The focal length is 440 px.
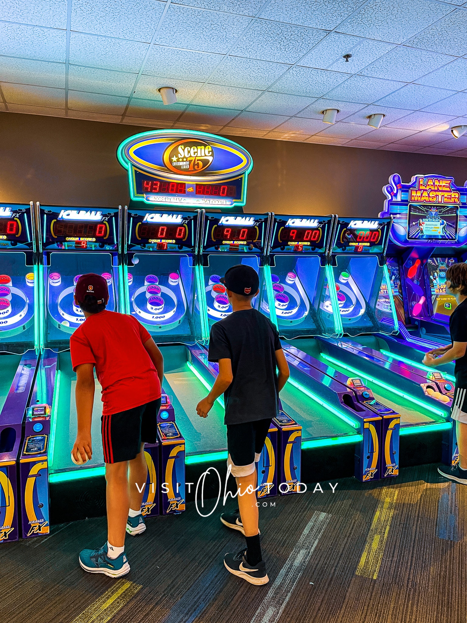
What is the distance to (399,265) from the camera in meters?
5.50

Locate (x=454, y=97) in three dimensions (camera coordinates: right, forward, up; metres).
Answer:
(2.37, 4.67, 2.30)

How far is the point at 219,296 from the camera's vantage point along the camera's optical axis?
178 inches

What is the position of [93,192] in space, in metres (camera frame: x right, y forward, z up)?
(-1.75, 5.43, 1.48)

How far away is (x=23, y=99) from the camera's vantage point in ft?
15.0

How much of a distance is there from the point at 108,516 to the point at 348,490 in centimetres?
156

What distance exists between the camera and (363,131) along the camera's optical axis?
5863 millimetres

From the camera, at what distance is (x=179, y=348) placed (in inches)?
163

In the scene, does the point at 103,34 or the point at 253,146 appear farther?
the point at 253,146

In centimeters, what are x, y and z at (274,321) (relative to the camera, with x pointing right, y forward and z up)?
(43, 453, -11)

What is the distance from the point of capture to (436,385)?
3350 mm

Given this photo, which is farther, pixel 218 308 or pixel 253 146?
pixel 253 146

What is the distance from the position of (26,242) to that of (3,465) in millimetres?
2197

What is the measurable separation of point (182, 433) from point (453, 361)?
260 cm

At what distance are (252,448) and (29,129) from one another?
4.76 metres

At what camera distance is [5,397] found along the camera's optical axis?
3.33m

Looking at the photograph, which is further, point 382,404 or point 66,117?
point 66,117

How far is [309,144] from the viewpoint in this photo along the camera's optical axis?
6.43 metres

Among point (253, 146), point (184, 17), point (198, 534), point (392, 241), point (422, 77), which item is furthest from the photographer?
point (253, 146)

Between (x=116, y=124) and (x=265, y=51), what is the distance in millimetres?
2529

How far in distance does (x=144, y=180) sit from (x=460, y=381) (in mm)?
3170

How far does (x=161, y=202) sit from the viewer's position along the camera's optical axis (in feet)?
13.9

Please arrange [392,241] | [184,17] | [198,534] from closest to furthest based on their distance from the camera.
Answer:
1. [198,534]
2. [184,17]
3. [392,241]
